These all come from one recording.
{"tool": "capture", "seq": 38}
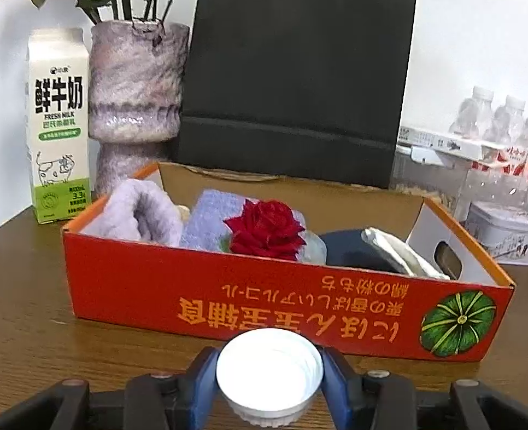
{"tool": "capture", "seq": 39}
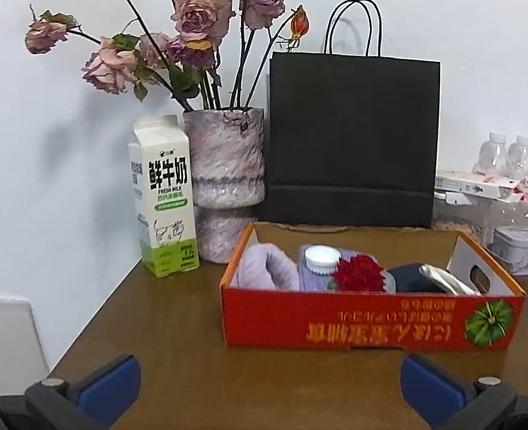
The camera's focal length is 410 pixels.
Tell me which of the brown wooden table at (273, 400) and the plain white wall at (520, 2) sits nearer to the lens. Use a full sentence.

Looking at the brown wooden table at (273, 400) and the plain white wall at (520, 2), what sits nearer the lens is the brown wooden table.

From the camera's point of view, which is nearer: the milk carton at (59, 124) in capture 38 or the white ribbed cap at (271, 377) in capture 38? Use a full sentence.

Comparing how far the milk carton at (59, 124) in capture 38 and the white ribbed cap at (271, 377) in capture 38 are from the camera, the nearer is the white ribbed cap.

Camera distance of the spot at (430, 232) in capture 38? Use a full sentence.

Relative to the camera, the spot at (430, 232) in capture 38 sits at a depth of 42.6cm.

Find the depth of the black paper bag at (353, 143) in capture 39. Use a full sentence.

The scene depth at the black paper bag at (353, 143) in capture 39 is 58.4cm.

